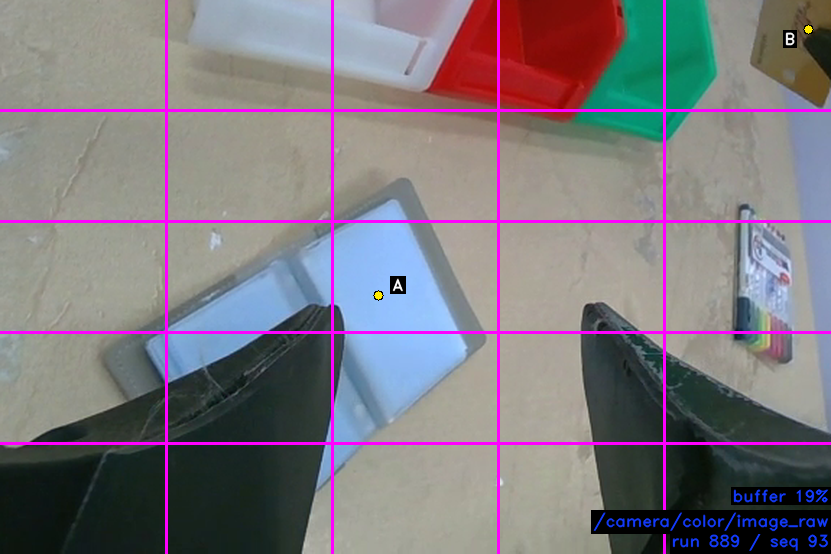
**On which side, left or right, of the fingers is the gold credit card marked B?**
right

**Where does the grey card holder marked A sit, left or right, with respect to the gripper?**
left

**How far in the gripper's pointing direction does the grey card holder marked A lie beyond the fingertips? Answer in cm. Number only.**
9.5

